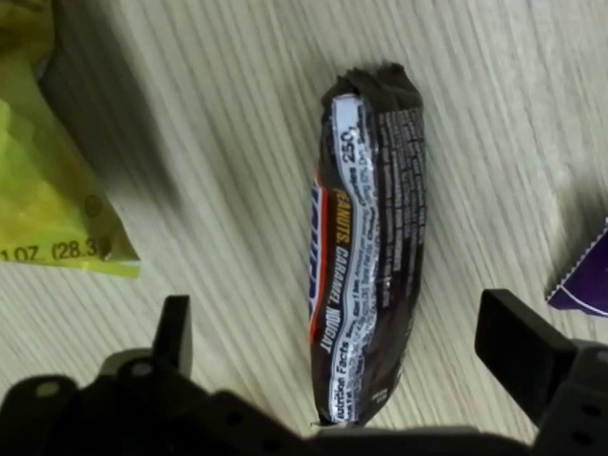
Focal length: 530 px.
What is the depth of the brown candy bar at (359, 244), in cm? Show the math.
True size: about 3.6 cm
Endpoints: (310, 243), (424, 246)
Size in the image = sqrt((424 - 310)^2 + (246 - 243)^2) = 114 px
Distance from the camera = focal length * true size / size in the image = 530 * 3.6 / 114 = 16.7 cm
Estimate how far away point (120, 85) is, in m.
0.182
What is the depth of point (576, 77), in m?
0.168
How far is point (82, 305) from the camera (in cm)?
21.7
